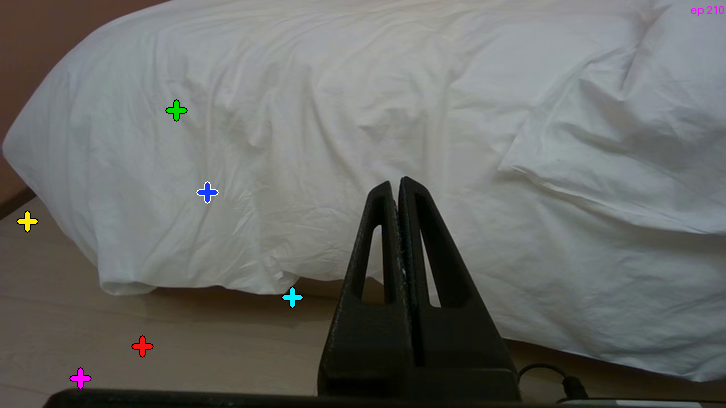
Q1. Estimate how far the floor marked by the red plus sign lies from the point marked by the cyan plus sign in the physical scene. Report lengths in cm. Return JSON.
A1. {"estimate_cm": 35.3}

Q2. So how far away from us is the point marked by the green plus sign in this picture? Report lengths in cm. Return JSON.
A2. {"estimate_cm": 57.7}

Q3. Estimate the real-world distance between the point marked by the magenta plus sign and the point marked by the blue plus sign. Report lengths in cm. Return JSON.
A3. {"estimate_cm": 56.6}

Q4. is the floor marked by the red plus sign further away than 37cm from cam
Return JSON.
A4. {"estimate": true}

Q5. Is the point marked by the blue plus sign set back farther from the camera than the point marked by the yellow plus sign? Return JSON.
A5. {"estimate": false}

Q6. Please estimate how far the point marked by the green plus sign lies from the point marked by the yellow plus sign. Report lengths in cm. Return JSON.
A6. {"estimate_cm": 105.0}

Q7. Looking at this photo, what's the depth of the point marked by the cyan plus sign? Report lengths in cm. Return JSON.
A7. {"estimate_cm": 91.9}

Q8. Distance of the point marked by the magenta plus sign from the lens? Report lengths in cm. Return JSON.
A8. {"estimate_cm": 78.1}

